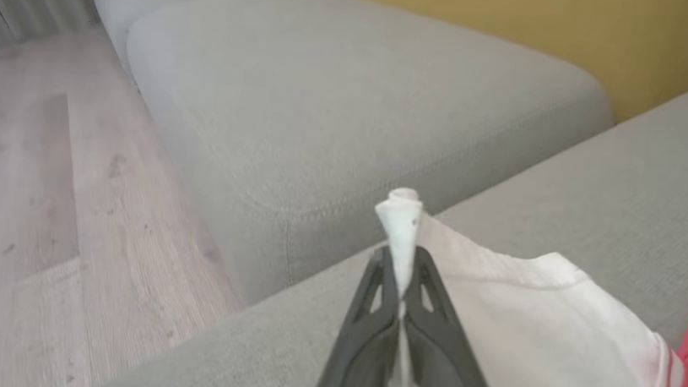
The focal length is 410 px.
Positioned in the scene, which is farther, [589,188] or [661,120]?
[661,120]

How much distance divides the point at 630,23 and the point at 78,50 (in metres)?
2.635

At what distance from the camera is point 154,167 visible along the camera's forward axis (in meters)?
1.225

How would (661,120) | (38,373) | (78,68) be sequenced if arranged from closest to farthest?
1. (661,120)
2. (38,373)
3. (78,68)

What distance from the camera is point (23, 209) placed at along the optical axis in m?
1.136

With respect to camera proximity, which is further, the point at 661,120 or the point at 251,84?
the point at 251,84

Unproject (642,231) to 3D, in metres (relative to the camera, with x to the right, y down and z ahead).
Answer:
(0.202, 0.024, 0.253)

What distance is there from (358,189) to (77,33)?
2986 mm

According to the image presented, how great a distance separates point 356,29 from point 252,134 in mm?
369

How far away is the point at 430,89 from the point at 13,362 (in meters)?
0.819

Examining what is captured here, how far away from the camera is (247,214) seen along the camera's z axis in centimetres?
44.3

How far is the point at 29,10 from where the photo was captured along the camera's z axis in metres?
2.760

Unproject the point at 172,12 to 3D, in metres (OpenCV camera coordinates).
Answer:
(-0.419, -0.446, 1.112)

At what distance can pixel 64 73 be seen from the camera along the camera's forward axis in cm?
210.3

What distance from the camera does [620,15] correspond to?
0.564 m

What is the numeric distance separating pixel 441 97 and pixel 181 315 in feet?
1.930

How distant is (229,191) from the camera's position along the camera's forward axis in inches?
18.70

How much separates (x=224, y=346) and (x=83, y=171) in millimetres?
1223

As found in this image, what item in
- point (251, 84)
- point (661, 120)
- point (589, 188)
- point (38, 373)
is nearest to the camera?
point (589, 188)

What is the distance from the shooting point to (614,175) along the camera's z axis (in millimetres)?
318

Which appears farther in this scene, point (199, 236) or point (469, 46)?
point (199, 236)

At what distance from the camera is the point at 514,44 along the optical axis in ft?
2.243

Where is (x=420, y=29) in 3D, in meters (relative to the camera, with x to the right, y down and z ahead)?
(0.139, -0.295, 0.755)
